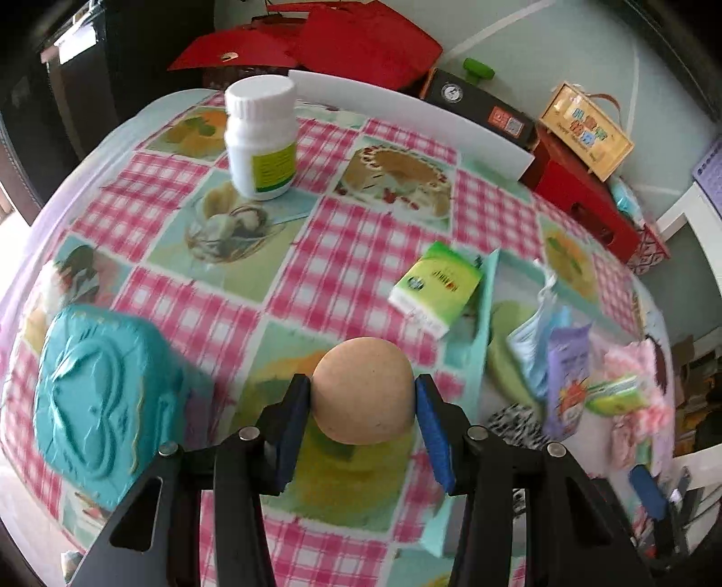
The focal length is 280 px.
how far between the tan round sponge puff at <363, 391> and the white pill bottle at <262, 136>
Roughly is fine.
Answer:
0.18m
Could you tell me the width of the green tissue pack at <433, 287>? Roughly is fine.
Answer:
0.05m
The green tissue pack at <433, 287> or the tan round sponge puff at <363, 391>: which one is nearer the camera?
Answer:
the tan round sponge puff
